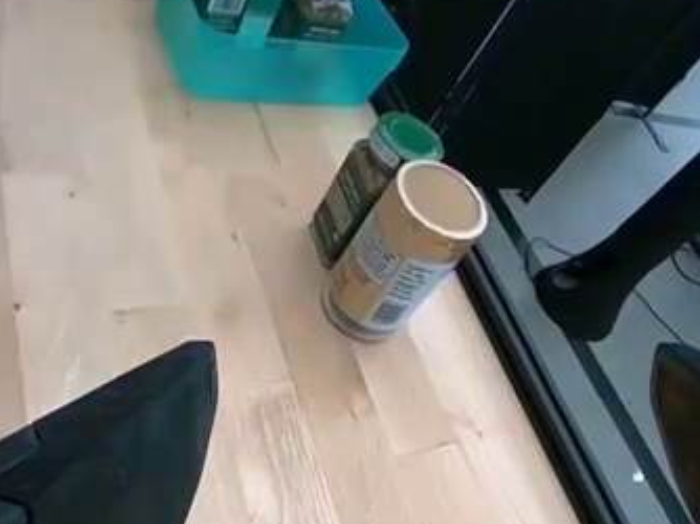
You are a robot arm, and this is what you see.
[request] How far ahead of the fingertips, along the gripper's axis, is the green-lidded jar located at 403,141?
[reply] around 309 millimetres
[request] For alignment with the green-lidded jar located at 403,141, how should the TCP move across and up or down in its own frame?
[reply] 9 millimetres right; 27 millimetres down
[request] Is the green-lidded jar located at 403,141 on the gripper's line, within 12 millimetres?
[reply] no
